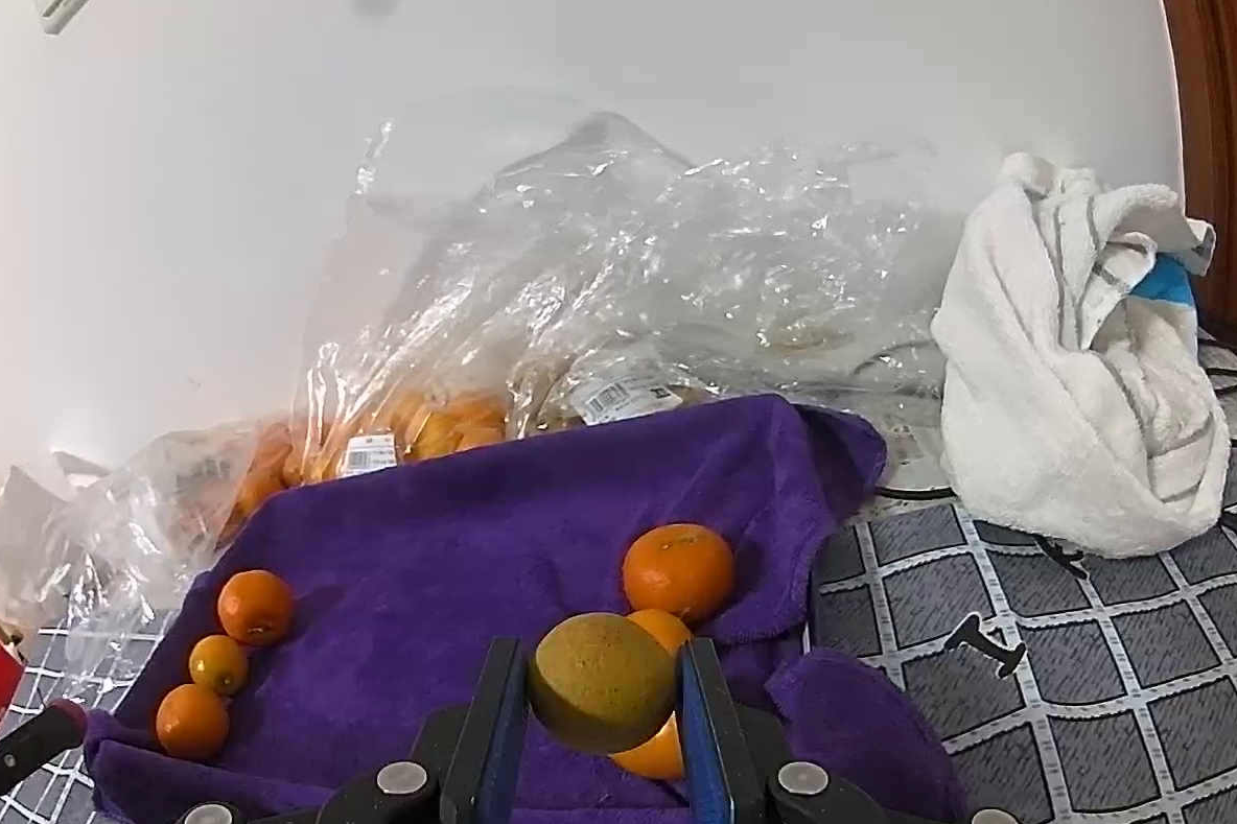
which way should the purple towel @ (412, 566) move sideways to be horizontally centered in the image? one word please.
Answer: right
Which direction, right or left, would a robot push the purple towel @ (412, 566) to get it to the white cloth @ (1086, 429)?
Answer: right
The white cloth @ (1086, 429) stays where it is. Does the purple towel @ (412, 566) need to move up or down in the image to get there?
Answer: up
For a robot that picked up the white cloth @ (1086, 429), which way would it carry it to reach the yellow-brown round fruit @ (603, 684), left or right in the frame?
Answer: left
